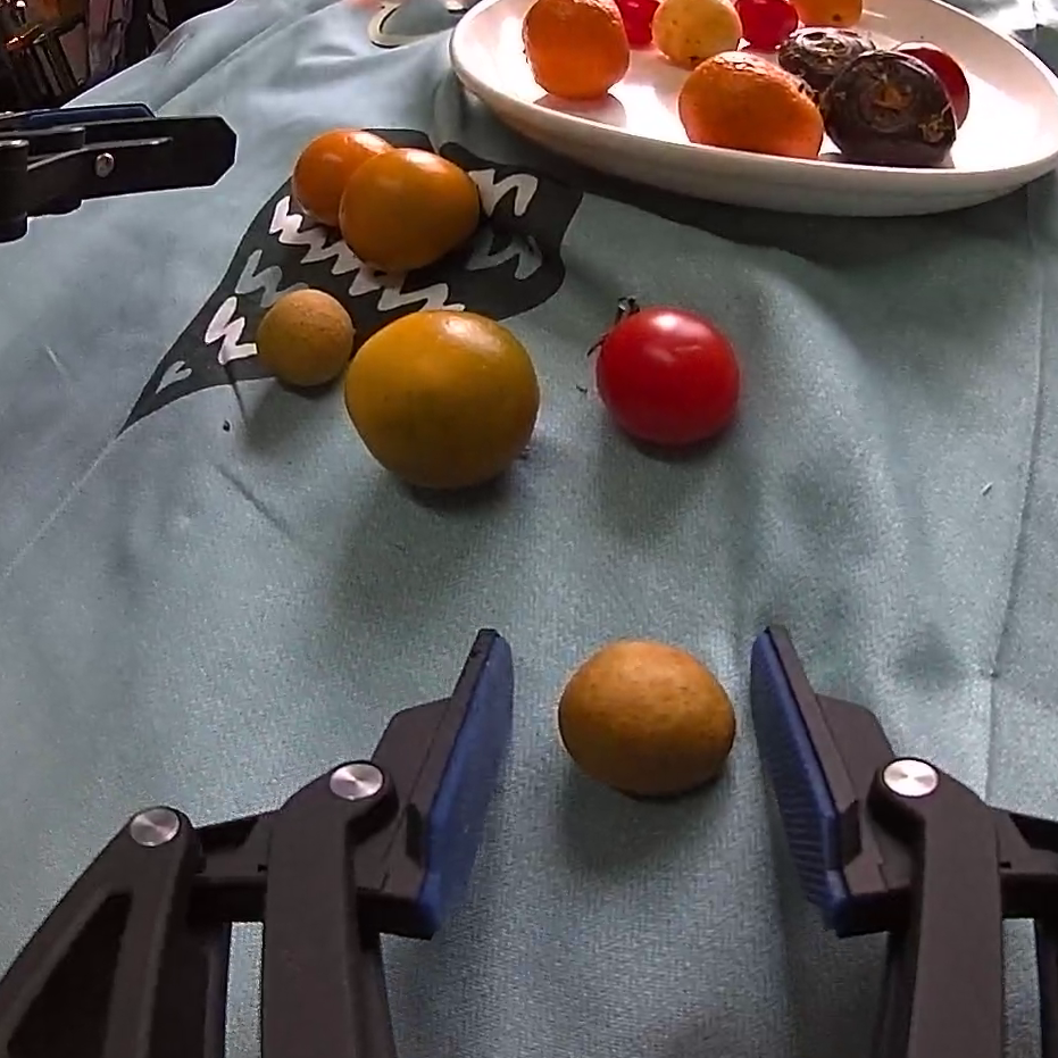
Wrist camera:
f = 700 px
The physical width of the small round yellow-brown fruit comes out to 0.028 m.
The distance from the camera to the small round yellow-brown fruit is 0.102 m.
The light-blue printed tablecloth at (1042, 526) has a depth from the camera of 0.135 m.
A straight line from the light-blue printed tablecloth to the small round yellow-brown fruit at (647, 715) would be 0.097 m long.
